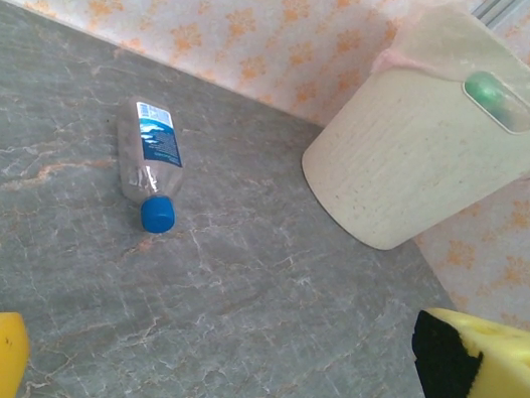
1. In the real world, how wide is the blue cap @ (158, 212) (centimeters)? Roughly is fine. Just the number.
3
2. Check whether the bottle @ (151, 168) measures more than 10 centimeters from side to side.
No.
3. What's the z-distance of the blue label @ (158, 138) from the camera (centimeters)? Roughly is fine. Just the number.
39
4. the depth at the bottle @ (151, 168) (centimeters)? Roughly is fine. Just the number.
37
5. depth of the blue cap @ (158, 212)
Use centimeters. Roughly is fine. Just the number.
35
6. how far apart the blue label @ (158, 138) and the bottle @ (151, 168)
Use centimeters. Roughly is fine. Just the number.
4
